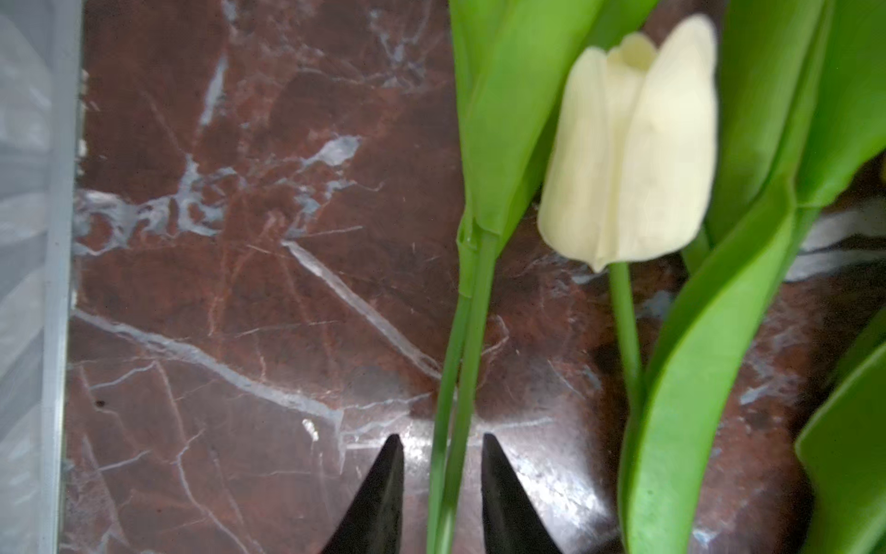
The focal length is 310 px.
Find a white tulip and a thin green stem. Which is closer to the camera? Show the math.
White tulip: at (629, 179), depth ~ 6.2 cm
Thin green stem: at (444, 387), depth ~ 10.2 cm
Comparison: 6.2 < 10.2
Closer to the camera: white tulip
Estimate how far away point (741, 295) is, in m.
0.067
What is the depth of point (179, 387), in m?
0.115
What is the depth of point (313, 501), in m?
0.117
